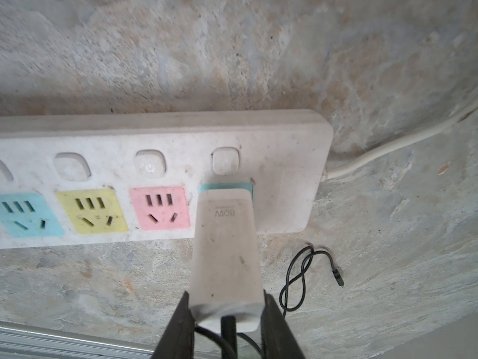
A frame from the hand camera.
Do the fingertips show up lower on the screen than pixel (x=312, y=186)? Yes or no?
yes
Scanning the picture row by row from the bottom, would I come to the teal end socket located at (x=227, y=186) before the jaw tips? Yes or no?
no
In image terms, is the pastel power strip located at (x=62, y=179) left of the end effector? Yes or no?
yes
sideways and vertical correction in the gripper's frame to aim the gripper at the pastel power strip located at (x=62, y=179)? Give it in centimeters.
left: 9.4, up: 4.0
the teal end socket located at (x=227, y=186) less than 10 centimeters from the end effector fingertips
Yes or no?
yes
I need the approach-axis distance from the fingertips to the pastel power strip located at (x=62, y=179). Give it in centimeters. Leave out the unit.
4.1
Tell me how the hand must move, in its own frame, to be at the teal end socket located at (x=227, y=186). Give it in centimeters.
left: 0.2, up: 3.2, forward: 4.9
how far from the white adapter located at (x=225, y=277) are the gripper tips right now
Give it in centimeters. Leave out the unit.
1.8
